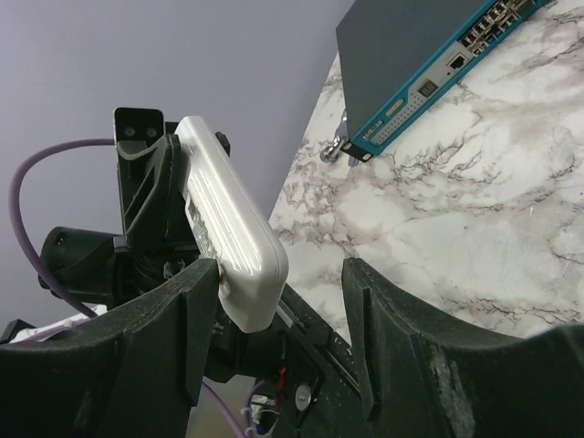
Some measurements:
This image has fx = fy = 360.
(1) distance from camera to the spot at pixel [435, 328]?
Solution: Around 2.9 inches.
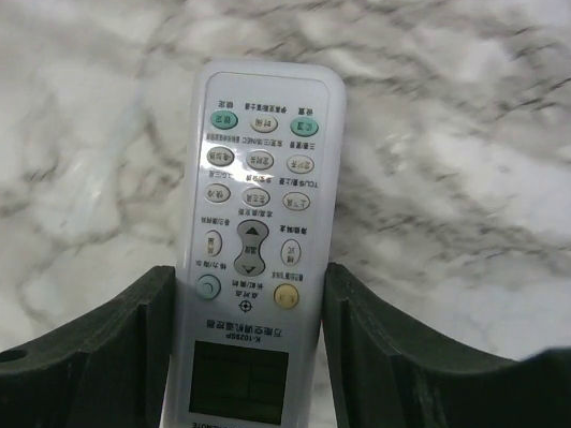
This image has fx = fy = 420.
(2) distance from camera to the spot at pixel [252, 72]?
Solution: Around 5.0 inches.
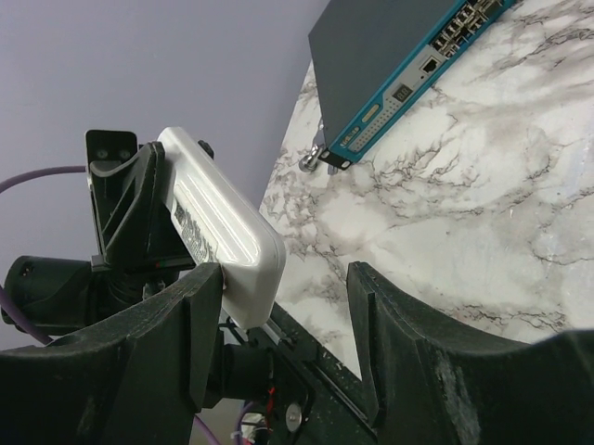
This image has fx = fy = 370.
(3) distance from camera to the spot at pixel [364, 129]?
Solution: Around 15.9 inches.
